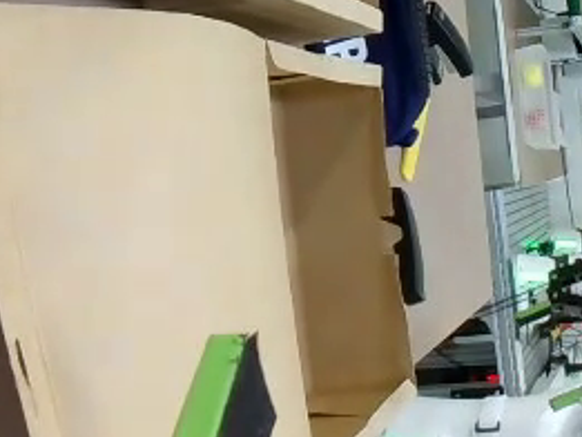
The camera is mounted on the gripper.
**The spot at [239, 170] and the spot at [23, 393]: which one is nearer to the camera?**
I'd say the spot at [23, 393].

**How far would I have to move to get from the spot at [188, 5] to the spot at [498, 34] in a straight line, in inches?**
I'd say 71.0 in.

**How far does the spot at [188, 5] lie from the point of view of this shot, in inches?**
17.7 in, roughly.

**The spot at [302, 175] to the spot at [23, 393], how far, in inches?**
Somewhere around 15.7 in.

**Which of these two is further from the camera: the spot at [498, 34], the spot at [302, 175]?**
The spot at [498, 34] is further.

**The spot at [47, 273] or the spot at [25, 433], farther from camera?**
The spot at [25, 433] is further away.

